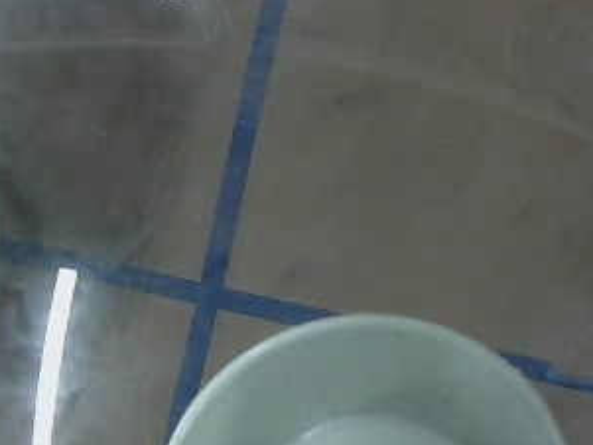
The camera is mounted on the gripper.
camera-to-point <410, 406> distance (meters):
0.15
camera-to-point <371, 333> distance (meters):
0.15
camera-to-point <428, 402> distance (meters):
0.15
